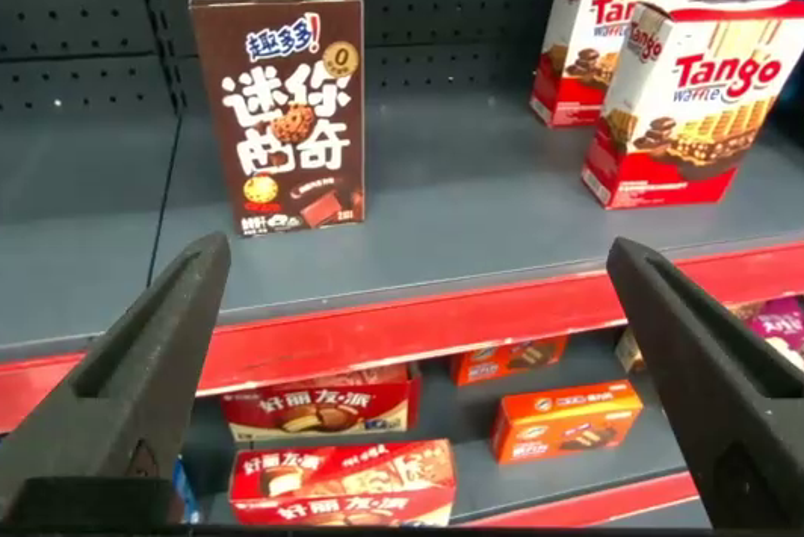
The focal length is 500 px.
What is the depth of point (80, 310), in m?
0.265
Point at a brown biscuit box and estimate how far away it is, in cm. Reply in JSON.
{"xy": [280, 40], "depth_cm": 23.9}
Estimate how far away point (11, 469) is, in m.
0.063
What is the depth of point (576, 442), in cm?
54.9
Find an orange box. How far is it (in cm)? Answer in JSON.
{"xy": [568, 421], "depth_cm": 51.6}
